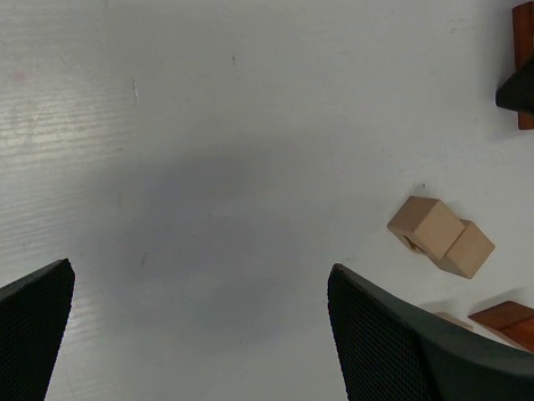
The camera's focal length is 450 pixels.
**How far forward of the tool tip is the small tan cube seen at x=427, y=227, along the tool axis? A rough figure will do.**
10 cm.

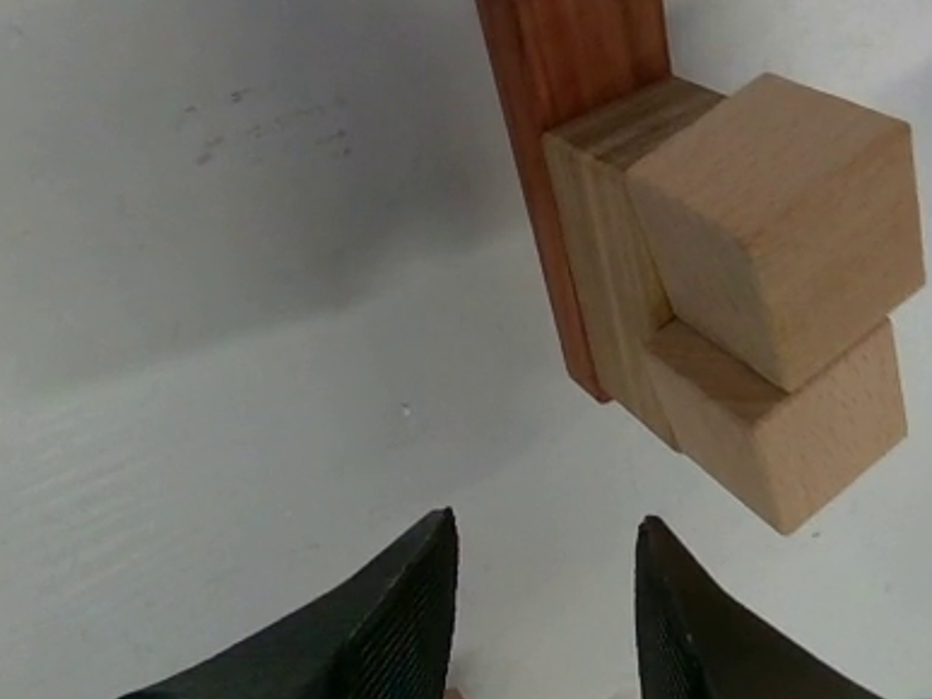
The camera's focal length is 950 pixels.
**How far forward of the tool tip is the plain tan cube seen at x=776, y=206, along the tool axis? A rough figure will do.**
2 cm.

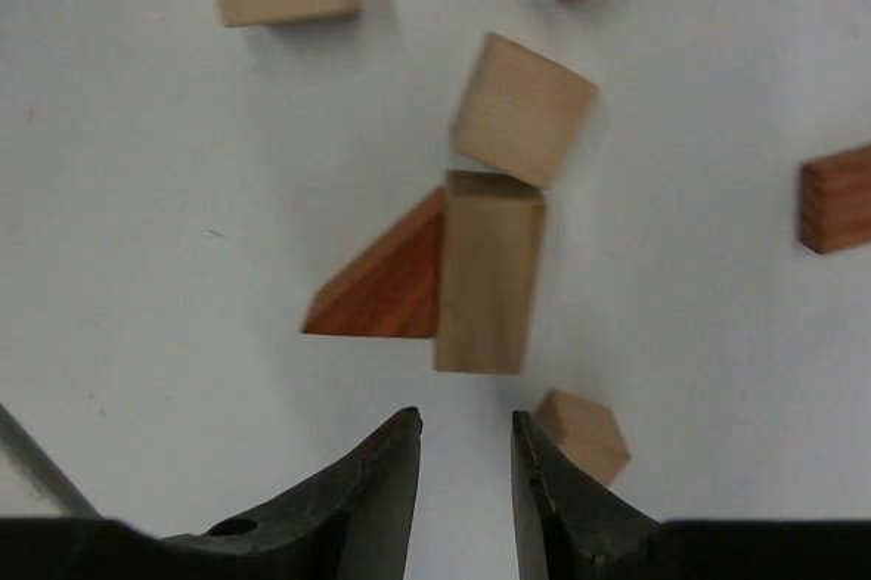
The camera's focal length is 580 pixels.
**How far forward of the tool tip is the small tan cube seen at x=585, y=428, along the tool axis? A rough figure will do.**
4 cm.

